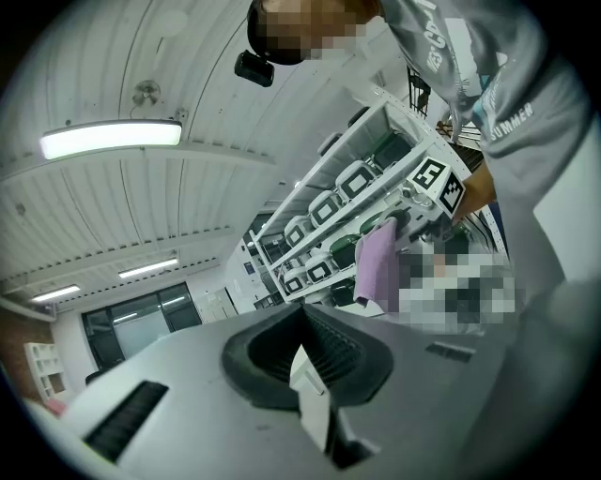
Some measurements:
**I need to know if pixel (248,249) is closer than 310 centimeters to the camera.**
No

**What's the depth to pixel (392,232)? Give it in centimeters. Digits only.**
21.6

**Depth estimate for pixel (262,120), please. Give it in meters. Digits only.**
1.396

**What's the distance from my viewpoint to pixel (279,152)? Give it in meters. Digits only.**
2.006

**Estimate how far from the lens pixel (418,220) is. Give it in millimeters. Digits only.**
202

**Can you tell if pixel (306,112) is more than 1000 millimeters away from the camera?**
Yes

